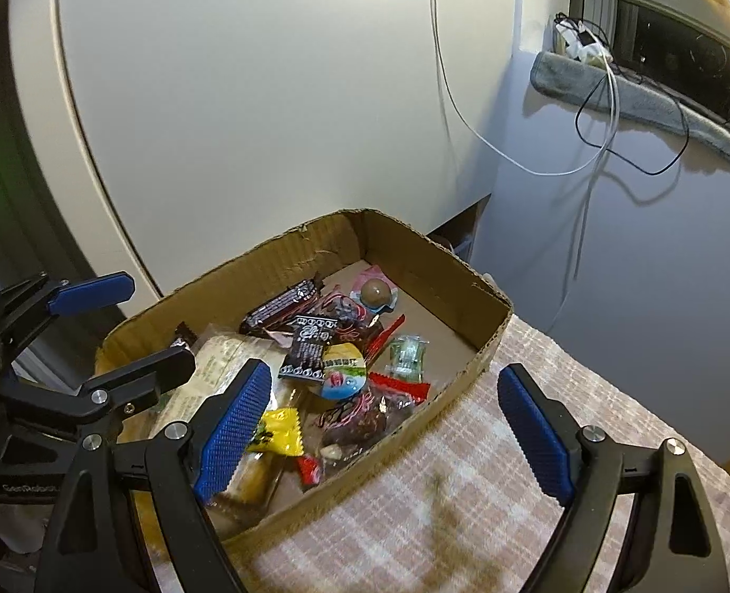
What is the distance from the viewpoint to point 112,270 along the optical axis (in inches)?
8.48

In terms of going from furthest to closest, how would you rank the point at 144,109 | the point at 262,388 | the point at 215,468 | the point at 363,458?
1. the point at 144,109
2. the point at 363,458
3. the point at 262,388
4. the point at 215,468

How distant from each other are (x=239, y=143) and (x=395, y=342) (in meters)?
0.215

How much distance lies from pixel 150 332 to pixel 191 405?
3.21 inches

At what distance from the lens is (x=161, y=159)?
20.7 cm

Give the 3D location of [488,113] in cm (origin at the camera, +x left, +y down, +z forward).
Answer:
(-21.1, -31.6, 46.9)

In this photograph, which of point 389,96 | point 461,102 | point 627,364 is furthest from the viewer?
point 627,364

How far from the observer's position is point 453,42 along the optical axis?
32.8cm

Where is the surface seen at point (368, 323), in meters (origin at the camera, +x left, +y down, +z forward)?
(-0.002, 0.018, 0.218)

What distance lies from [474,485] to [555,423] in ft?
0.441

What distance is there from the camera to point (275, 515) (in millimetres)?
117

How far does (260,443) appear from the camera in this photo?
0.160m

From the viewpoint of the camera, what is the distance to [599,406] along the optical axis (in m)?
0.195

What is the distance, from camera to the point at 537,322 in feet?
2.361

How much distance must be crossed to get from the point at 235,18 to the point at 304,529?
1.210ft

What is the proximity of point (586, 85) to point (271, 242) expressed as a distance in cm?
53.5

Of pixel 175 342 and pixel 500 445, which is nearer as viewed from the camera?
pixel 500 445

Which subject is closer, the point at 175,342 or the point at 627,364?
the point at 175,342

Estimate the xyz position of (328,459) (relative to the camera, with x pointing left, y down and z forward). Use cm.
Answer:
(2.1, 9.0, 16.2)

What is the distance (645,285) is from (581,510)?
630 mm

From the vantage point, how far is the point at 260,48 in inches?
8.05

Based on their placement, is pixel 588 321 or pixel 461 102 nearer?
pixel 461 102

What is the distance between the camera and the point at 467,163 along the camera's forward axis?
514mm
